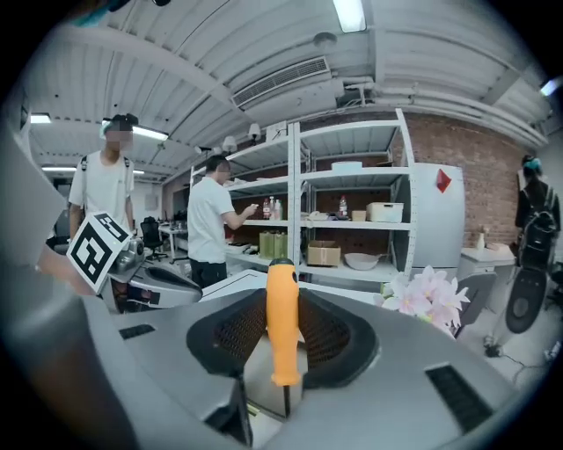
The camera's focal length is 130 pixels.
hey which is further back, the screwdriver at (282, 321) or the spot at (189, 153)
The spot at (189, 153)
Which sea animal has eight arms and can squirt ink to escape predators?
The octopus has eight arms and can squirt ink.
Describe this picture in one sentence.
A wide-angle wrist view shows a gripper in a workshop-like room with white shelves, a brick wall, pink flowers and two people in white shirts.
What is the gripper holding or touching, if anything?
It is holding a tool with an orange handle that looks like a screwdriver.
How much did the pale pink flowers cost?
The photo can't tell us what the flowers cost.
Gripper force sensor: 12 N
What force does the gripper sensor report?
12 N
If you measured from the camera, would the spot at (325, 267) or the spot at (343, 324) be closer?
The spot at (343, 324)
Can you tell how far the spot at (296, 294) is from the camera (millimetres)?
About 100 mm
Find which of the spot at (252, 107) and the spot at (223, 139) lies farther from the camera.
The spot at (223, 139)
